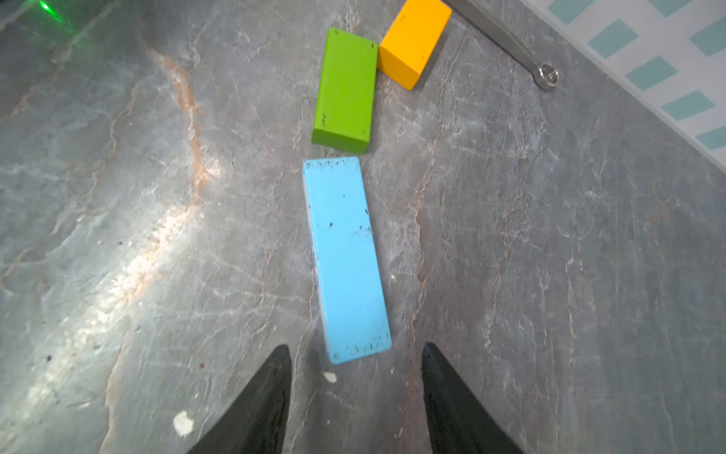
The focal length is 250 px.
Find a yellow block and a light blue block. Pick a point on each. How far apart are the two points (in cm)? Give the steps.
Yellow block: pixel (407, 46), depth ≈ 15.3 cm
Light blue block: pixel (356, 330), depth ≈ 11.3 cm
Gap across the image ≈ 14.7 cm
Depth gap = 15.3 - 11.3 = 4.0 cm
Total distance = sqrt(gap across the image^2 + depth gap^2) = sqrt(14.7^2 + 4.0^2) = 15.2 cm
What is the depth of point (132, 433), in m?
0.096
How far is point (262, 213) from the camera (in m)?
0.126
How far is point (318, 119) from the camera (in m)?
0.128
